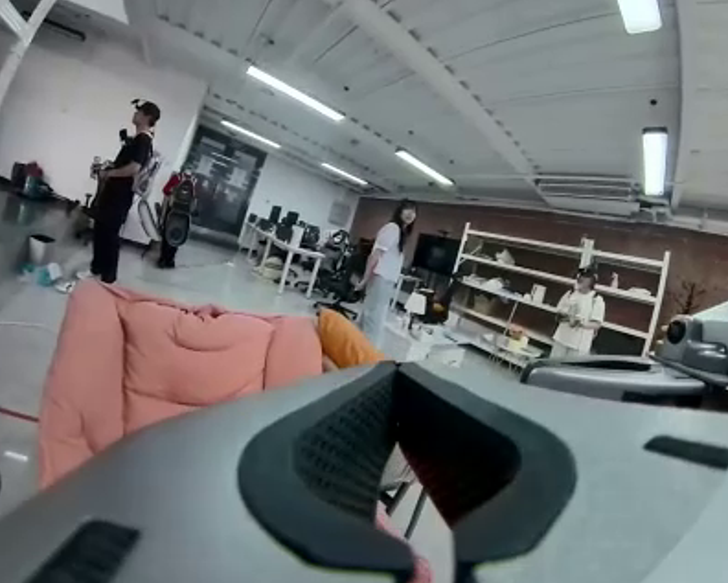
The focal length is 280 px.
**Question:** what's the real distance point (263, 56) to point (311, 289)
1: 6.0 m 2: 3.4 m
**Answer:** 2

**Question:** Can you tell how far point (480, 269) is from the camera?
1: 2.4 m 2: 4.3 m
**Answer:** 2

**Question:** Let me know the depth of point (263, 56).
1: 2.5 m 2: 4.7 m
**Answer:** 1

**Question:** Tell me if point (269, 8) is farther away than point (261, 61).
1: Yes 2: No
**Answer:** 2

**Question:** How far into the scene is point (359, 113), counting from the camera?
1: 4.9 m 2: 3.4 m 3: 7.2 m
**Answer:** 2

